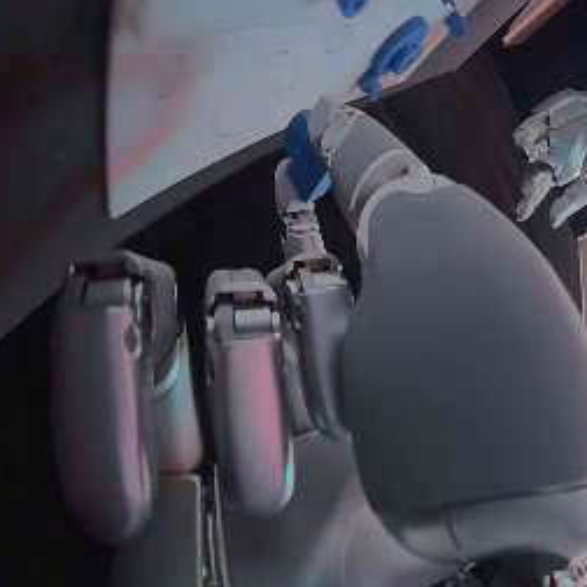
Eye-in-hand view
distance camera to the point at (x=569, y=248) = 1.7 metres.
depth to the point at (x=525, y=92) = 1.7 metres.
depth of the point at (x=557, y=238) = 1.5 metres.
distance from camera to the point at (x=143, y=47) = 0.1 metres.
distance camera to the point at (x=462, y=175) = 0.9 metres.
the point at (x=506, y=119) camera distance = 1.5 metres.
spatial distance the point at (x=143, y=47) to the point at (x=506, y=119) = 2.0 metres.
